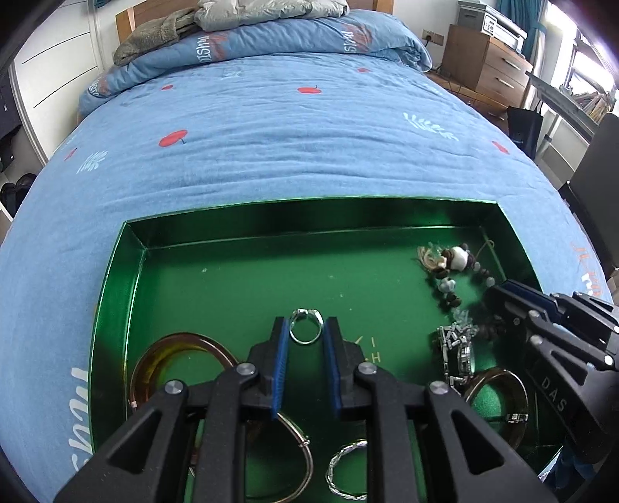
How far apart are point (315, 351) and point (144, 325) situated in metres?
0.112

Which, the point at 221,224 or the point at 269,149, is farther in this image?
the point at 269,149

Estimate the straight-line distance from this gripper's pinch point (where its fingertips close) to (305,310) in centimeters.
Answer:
0.8

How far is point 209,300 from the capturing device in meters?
0.139

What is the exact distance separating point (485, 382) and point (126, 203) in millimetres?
335

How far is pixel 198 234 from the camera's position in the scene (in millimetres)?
152

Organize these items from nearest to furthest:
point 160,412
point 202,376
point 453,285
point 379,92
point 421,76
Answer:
point 160,412 < point 202,376 < point 453,285 < point 379,92 < point 421,76

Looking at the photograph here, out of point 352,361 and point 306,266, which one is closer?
point 352,361

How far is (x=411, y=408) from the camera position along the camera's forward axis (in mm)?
63

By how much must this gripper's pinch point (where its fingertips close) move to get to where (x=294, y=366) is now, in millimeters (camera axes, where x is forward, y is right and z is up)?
(-10, -6, -23)

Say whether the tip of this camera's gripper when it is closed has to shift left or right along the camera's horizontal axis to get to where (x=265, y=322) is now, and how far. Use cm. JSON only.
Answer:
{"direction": "left", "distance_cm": 2.4}

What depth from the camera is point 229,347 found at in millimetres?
125

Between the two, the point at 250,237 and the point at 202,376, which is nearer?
the point at 202,376

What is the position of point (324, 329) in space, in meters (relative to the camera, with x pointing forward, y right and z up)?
(0.126, 0.010, -0.037)

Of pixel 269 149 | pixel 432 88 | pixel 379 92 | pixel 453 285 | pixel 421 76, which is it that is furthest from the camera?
pixel 421 76

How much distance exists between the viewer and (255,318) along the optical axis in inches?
5.28

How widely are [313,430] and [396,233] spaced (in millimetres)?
142

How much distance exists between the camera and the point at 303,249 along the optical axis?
0.521ft

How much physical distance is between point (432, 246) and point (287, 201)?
113 mm

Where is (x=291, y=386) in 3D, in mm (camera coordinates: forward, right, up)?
(114, -8, -67)

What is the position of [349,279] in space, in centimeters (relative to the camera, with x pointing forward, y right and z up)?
(14.9, 2.7, -1.2)

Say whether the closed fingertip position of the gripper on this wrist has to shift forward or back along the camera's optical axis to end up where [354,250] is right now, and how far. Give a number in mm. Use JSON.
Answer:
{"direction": "forward", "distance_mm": 29}

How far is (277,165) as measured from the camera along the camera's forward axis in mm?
216

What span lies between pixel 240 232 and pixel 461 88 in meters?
1.473

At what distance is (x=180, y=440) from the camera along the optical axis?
0.047m

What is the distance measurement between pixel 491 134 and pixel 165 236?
0.603 meters

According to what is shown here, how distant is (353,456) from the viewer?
0.092 metres
